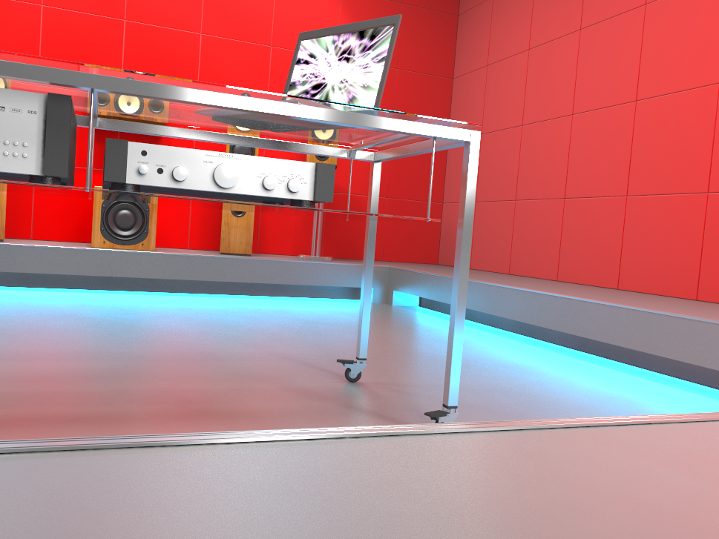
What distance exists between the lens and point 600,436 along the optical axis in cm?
66

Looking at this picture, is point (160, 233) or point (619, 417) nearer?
point (619, 417)

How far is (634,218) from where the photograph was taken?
3.46 meters

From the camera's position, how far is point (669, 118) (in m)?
3.28

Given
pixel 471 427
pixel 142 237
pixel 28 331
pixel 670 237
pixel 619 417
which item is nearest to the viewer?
pixel 471 427

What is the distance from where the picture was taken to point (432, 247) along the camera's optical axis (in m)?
5.36

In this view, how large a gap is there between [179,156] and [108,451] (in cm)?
82

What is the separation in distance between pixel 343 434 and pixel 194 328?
225 cm

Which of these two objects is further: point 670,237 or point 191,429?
point 670,237

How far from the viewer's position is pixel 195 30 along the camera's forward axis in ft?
14.9

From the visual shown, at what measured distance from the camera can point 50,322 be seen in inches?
103

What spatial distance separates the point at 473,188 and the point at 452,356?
37 centimetres

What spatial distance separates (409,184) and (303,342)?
9.46ft

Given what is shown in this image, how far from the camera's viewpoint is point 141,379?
1.77 metres

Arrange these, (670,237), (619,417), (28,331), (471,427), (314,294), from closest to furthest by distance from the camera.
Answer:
(471,427)
(619,417)
(28,331)
(670,237)
(314,294)

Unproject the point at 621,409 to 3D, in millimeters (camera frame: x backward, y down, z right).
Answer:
(-1857, 395, 738)

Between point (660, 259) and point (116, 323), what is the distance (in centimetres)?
257

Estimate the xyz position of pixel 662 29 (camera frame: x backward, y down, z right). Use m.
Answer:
(-3.35, -1.21, 1.53)

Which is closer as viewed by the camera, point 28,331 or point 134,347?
point 134,347

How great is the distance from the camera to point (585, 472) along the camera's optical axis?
54 cm

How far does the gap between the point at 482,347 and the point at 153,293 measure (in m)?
2.07

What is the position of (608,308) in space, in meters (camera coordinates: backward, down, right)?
(-2.49, 0.15, 0.94)

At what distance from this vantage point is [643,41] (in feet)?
11.4
